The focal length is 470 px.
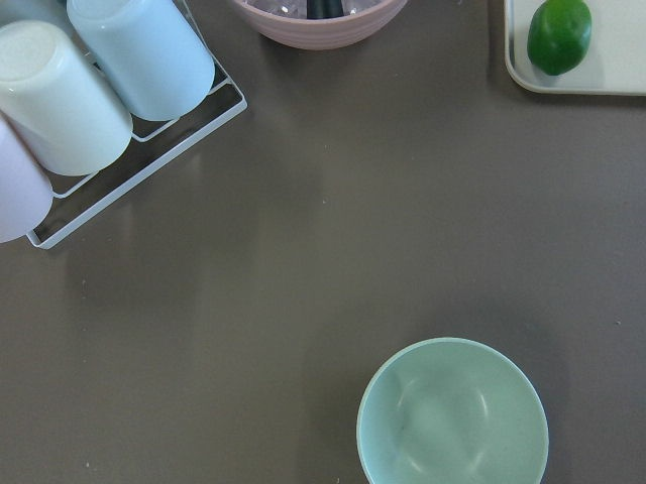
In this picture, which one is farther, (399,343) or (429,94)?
(429,94)

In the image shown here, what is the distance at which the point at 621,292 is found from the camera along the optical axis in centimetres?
39.7

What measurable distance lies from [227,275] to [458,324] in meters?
0.202

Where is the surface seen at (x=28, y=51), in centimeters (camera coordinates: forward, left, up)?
(27.8, 17.5, 11.5)

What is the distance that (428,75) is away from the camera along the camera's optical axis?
434mm

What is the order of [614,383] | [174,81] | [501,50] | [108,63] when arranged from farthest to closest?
[501,50]
[614,383]
[174,81]
[108,63]

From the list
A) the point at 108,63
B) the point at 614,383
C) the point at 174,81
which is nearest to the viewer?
the point at 108,63

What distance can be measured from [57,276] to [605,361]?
1.558 feet

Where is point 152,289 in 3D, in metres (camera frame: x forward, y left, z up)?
(0.410, 0.149, -0.039)

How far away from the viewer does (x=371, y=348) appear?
1.300 ft

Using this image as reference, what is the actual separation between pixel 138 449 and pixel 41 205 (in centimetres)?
21.1

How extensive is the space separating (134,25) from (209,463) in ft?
1.079

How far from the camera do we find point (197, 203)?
0.421 meters

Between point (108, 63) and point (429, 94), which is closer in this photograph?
point (108, 63)

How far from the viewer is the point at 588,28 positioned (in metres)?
0.392

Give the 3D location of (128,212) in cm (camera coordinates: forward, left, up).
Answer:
(42.2, 17.5, 2.9)

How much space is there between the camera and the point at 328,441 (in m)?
0.385

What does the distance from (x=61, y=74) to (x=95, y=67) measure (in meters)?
0.034

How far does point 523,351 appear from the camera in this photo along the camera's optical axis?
1.287ft

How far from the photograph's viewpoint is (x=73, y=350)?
0.403 metres

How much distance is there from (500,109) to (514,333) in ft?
0.657

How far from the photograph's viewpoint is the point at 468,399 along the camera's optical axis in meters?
0.383

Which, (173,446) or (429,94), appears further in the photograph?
(429,94)
